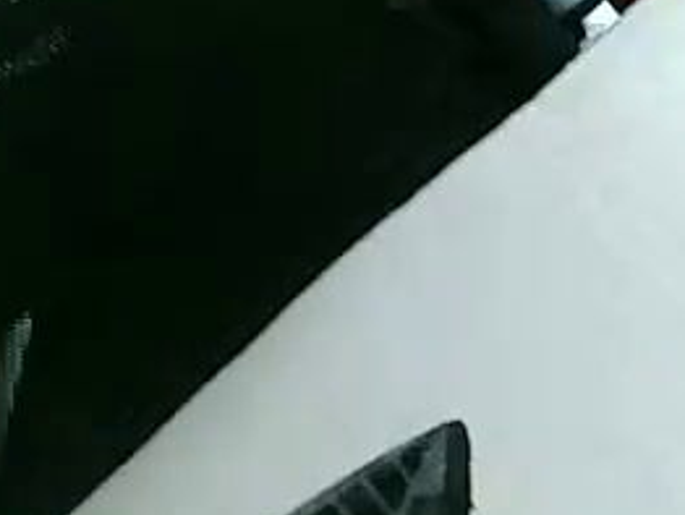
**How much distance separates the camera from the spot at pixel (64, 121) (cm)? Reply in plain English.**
Along the camera's viewing axis, the spot at pixel (64, 121) is 59.1 cm out.

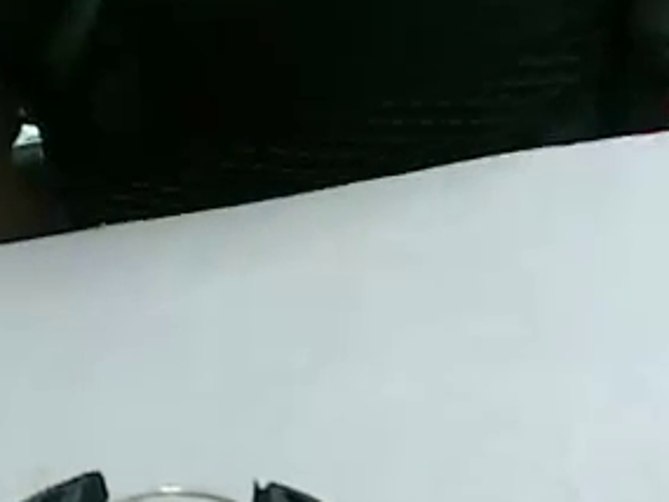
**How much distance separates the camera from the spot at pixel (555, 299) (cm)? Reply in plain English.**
Along the camera's viewing axis, the spot at pixel (555, 299) is 46.8 cm out.

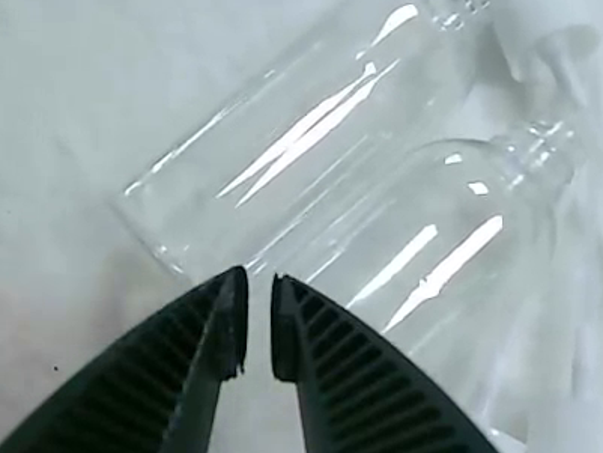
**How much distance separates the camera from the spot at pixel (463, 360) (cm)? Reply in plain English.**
Along the camera's viewing axis, the spot at pixel (463, 360) is 17.3 cm out.

